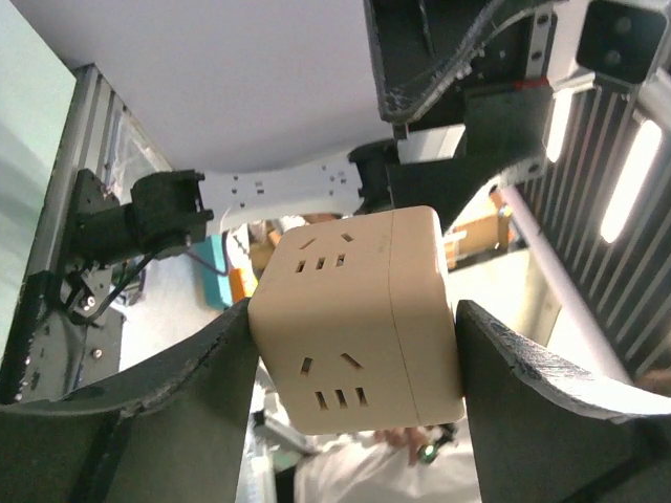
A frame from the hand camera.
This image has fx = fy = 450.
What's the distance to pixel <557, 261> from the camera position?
4.56 metres
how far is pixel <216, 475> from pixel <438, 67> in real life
0.16 metres
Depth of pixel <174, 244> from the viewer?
0.51 metres
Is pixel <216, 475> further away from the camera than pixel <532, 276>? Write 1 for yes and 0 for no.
0
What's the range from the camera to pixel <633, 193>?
3.33 metres
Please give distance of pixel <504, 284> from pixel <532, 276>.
0.31 metres
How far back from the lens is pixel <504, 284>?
4.79 metres
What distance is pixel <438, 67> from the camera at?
0.18 metres
